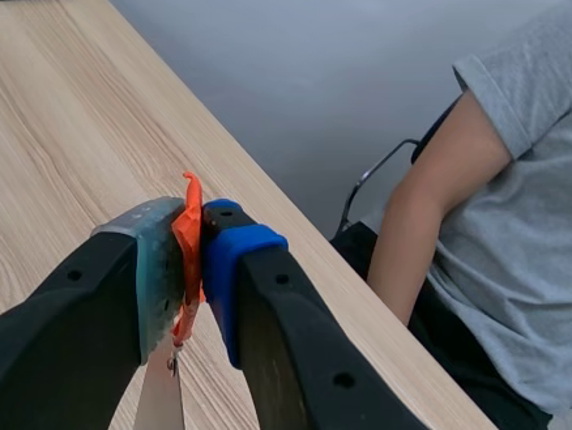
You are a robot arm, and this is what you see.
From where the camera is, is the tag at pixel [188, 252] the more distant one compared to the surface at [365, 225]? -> No
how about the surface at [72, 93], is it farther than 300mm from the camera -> Yes
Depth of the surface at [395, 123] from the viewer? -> Approximately 1026mm.
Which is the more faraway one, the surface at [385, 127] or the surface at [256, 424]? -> I think the surface at [385, 127].
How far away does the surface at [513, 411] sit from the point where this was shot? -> Estimated at 729mm.
